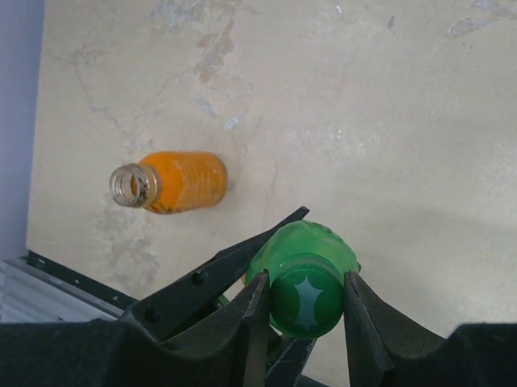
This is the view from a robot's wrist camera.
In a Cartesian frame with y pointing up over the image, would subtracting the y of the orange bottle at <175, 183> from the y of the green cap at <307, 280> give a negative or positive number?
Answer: negative
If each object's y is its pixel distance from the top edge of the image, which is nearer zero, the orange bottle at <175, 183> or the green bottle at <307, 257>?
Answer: the orange bottle
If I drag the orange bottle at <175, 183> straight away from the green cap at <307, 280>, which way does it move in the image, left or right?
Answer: left
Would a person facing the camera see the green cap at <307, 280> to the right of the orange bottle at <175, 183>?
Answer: no
